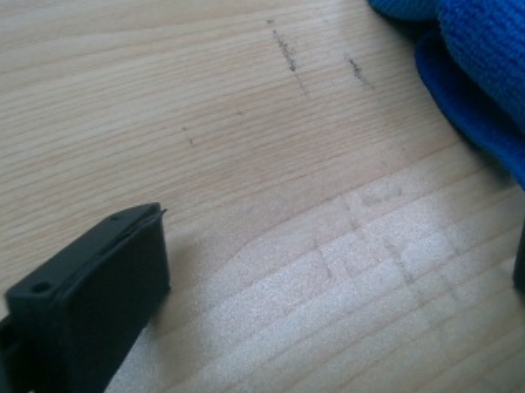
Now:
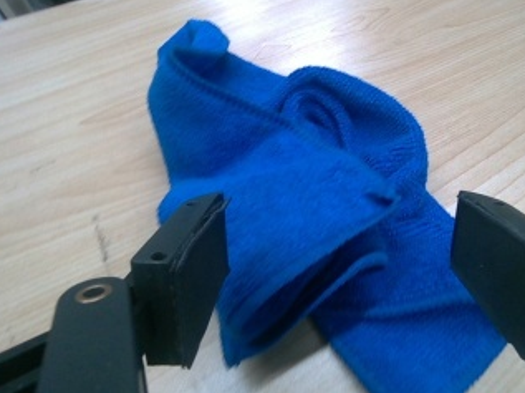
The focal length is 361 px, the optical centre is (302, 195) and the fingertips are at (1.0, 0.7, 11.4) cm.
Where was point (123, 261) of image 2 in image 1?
[320, 72]
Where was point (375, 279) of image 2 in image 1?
out of view
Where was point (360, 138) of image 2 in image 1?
out of view
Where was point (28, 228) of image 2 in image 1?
[187, 22]
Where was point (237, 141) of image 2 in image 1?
out of view
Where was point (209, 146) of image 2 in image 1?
out of view
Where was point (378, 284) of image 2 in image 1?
out of view
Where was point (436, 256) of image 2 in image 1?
out of view
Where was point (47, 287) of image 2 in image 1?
[223, 90]
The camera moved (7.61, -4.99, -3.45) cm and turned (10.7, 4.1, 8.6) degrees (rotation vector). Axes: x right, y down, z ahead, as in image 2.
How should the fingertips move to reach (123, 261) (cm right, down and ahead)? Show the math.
Same point in image 1: (320, 72)
Lens distortion: small
Corrected for the turn = (320, 72) rotated by (-10.7, -4.1, -8.6) degrees = (281, 144)
Disparity in x = 281 - 123 = 158 px
Pixels from centre = 281 - 302 = -21 px
Depth = (focal length * move right - pixels from centre * move ahead) / disparity = (361 * 7.61 - (-21) * (-3.45)) / 158 = (2747.21 - 72.45) / 158 = 2674.76 / 158 = 16.9 cm
Right of the camera = (x - centre x) * depth / focal length = (123 - 302) * 16.9 / 361 = -8.4 cm
Down from the camera = (y - centre y) * depth / focal length = (261 - 195) * 16.9 / 361 = 3.1 cm
Offset = (right, down, depth) - fingertips = (-8.4, 3.1, 16.9) - (1.0, 0.7, 11.4) = (-9.4, 2.4, 5.5) cm
Between the fingers? no
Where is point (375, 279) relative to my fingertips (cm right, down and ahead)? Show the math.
Same point in image 1: out of view, so can't triangulate
Depth by eye ~ 14.6 cm
Right of the camera = (x - centre x) * depth / focal length = (375 - 302) * 14.6 / 361 = 3.0 cm
Down from the camera = (y - centre y) * depth / focal length = (279 - 195) * 14.6 / 361 = 3.4 cm
Offset = (right, down, depth) - fingertips = (3.0, 3.4, 14.6) - (1.0, 0.7, 11.4) = (2.0, 2.7, 3.2) cm
Between the fingers? no
